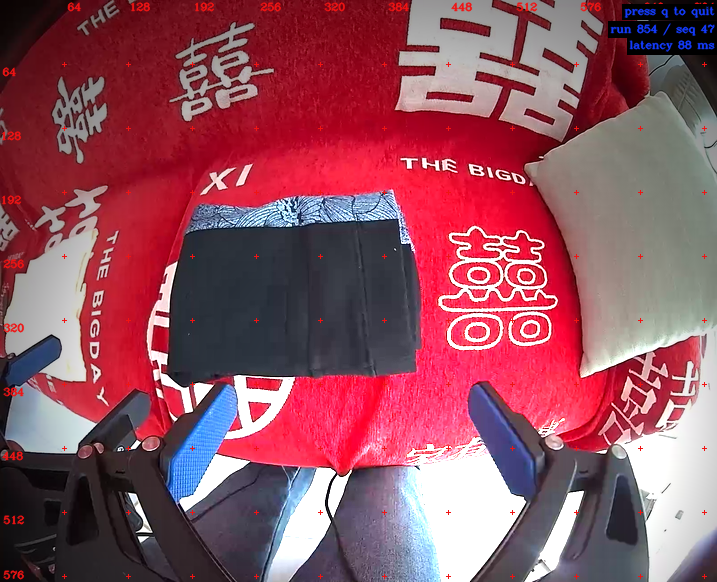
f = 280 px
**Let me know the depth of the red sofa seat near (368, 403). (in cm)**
29.7

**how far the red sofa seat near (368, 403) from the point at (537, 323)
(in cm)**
24.6

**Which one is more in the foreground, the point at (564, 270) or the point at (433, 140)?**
point at (564, 270)

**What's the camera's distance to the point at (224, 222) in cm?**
26.3

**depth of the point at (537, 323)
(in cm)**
30.5

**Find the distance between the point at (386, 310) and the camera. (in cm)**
25.1

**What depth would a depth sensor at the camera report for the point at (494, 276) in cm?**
32.2

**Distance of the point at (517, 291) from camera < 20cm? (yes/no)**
no

